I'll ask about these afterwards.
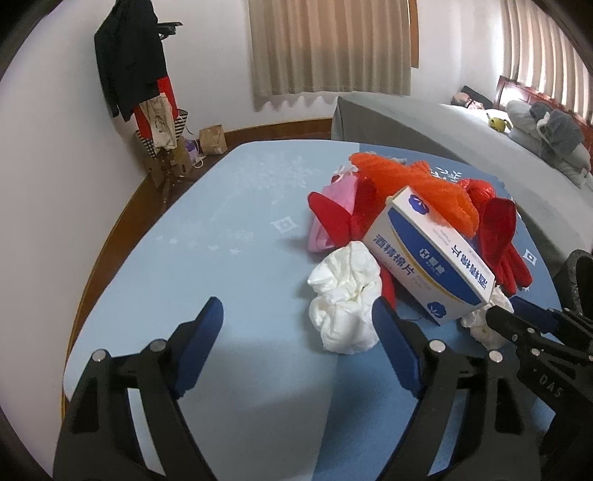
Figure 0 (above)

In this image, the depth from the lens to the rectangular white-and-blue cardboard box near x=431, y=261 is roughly fourteen centimetres.
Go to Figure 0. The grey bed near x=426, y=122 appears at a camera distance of eighty-three centimetres.
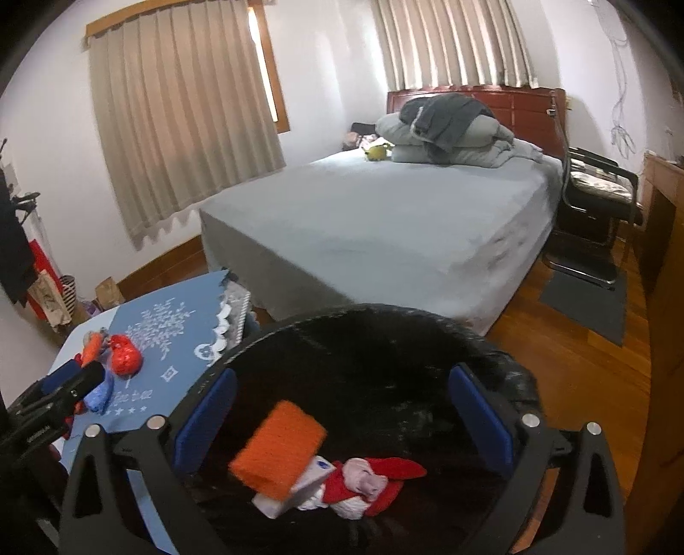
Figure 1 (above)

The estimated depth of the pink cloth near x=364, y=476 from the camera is twenty-six centimetres.
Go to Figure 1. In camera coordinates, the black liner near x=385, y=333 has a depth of thirty centimetres.
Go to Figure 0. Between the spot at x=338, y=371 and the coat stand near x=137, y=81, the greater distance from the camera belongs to the coat stand near x=137, y=81.
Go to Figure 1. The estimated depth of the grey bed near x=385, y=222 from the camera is sixty-five centimetres.
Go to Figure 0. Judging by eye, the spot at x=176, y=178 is one hundred thirty-three centimetres from the camera.
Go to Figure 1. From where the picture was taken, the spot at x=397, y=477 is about twenty-five centimetres away.
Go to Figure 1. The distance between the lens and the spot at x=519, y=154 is one hundred twenty-four centimetres.
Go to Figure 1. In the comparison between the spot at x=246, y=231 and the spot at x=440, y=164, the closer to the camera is the spot at x=246, y=231.
